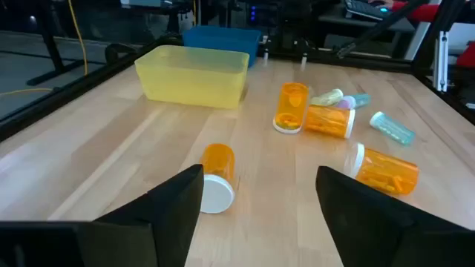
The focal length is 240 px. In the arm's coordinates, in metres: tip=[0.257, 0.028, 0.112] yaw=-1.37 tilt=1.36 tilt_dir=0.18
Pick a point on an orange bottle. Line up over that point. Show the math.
Orange bottle: pixel (294, 93)
Spot straight below the gripper: below the picture
Error right in the picture ≈ 0.078 m
Error up in the picture ≈ 0.260 m
Picture right, in the arm's axes = (cos(yaw), sin(yaw)) = (cos(-1.37), sin(-1.37)) = (0.199, -0.980)
Picture up, in the arm's axes = (-sin(yaw), cos(yaw)) = (0.980, 0.199)
Move = error right × picture right + error up × picture up = 0.078 × (0.199, -0.980) + 0.260 × (0.980, 0.199) = (0.270, -0.025) m
Target = tip + move = (0.257, 0.028) + (0.270, -0.025) = (0.527, 0.003) m
Length of the move = √(0.270² + (-0.025)²) = 0.271 m
Lined up already (within 0.02 m)? 0.271 ≥ 0.02, so no
